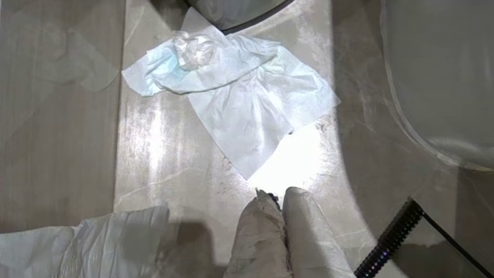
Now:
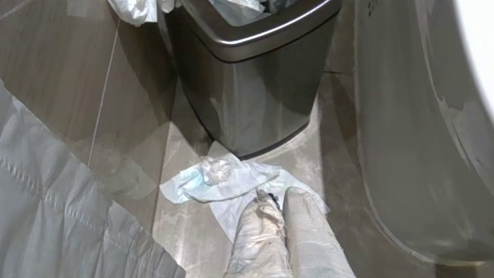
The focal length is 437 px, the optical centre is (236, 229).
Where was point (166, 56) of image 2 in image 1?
out of view
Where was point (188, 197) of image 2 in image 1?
[160, 87]
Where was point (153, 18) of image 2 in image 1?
out of view
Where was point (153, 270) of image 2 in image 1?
[107, 253]
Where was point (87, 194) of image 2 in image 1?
out of view
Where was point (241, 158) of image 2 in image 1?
[227, 31]
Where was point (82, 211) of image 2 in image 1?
out of view
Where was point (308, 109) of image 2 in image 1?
out of view
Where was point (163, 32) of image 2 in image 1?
out of view
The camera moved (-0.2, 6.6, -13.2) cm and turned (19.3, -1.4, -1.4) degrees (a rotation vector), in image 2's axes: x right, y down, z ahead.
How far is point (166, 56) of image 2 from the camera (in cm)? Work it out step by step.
In image 1: out of view, so can't triangulate
Depth ~ 71.3 cm
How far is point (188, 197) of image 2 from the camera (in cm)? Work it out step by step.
In image 1: (160, 87)
Lens distortion: small
Without the rotation = (160, 87) rotated by (-19.3, 1.4, 1.4) degrees = (176, 238)
Shift in y = 238 - 197 = 41 px
Pixels from centre = 238 - 229 = 9 px
Depth = (focal length * move down - pixels from centre * move ahead) / shift = (437 * 6.6 - 9 * (-13.2)) / 41 = (2884.2 - (-118.8)) / 41 = 3003 / 41 = 73.2 cm
